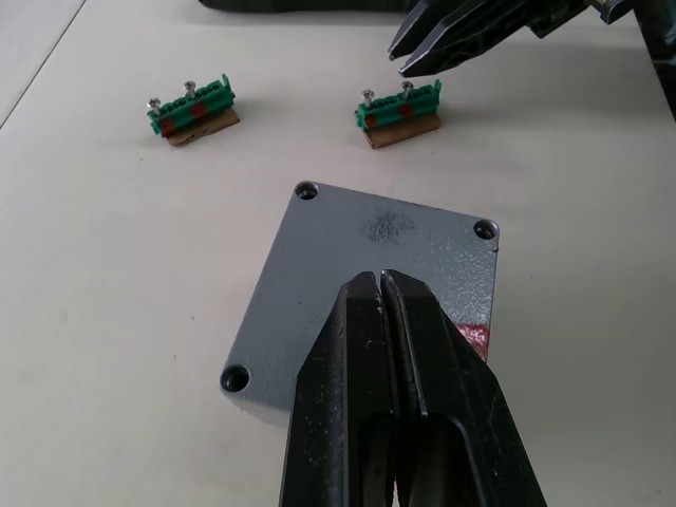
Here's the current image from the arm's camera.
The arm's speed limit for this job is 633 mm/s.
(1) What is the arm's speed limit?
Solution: The arm's speed limit is 633 mm/s.
(2) Based on this photo, what's the distance between the surface at (x=194, y=315) and the surface at (x=50, y=415), in meters?
Solution: About 0.066 m.
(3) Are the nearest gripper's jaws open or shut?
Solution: Shut, or very nearly so
(4) Can you tell me which is farther away, the lid located at (x=349, y=243) or the surface at (x=58, y=183)?
Solution: The surface at (x=58, y=183).
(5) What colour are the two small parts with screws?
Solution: They are mostly green.
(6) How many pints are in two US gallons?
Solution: 16 US pints
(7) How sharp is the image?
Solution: The image is a little soft and grainy, but the main objects are clear.
